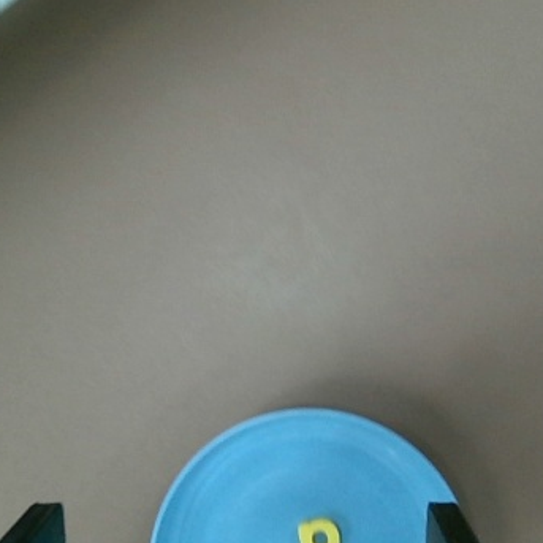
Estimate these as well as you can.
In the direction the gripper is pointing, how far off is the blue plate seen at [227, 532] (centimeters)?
21.4 centimeters along the approach axis.
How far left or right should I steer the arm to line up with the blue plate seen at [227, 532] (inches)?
1.1 inches to the left, more or less.
